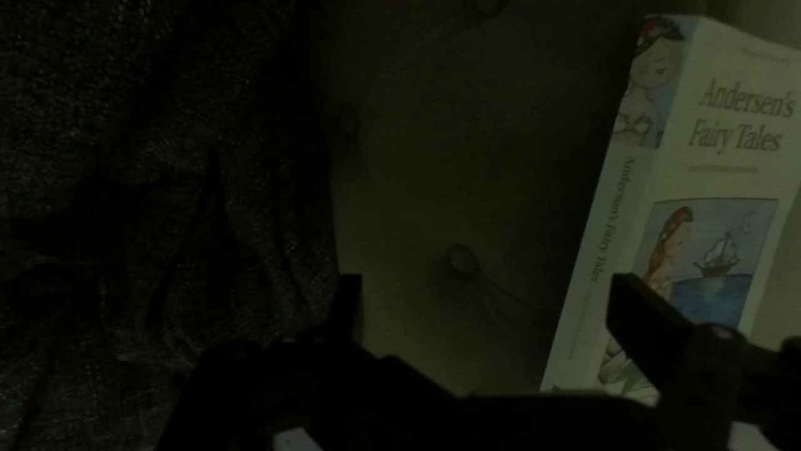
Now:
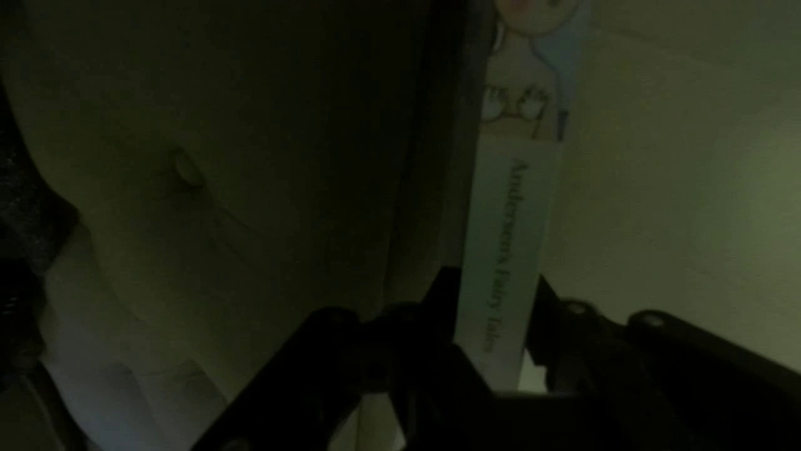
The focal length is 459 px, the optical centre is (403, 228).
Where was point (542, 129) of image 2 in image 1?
moved
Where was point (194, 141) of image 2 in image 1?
[477, 239]
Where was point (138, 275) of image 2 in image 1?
[398, 344]
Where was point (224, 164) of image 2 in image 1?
[502, 254]
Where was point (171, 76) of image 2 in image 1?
[467, 195]
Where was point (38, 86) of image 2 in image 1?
[357, 205]
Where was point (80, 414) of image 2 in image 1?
out of view
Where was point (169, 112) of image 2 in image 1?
[458, 219]
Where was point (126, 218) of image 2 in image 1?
[399, 298]
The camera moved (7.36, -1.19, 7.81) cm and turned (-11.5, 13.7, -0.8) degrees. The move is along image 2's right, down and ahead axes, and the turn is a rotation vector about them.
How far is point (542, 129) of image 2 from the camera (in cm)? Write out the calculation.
Match in image 1: it moved, so can't triangulate
Estimated depth ≈ 10.0 cm
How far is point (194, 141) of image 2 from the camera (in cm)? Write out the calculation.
Match in image 1: (477, 239)
Lens distortion: small
With the camera's turn undone = (477, 239) rotated by (11.5, -13.7, 0.8) degrees = (367, 146)
Disparity in x = 367 − 194 = 173 px
Pixels from centre = 367 − 403 = -36 px
Depth = (focal length × move right − pixels from centre × move ahead) / disparity = (459 × 7.36 − (-36) × 7.81) / 173 = (3378.24 − (-281.16)) / 173 = 3659.4 / 173 = 21.2 cm
